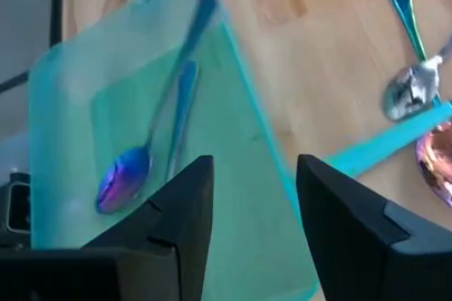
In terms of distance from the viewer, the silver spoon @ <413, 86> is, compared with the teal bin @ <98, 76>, closer.
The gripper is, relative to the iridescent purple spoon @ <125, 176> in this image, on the right.
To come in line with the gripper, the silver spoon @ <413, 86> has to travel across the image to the left.
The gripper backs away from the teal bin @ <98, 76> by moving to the right.
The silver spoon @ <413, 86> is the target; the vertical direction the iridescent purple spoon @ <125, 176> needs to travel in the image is up.
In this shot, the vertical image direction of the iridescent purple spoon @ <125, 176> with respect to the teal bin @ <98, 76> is down.
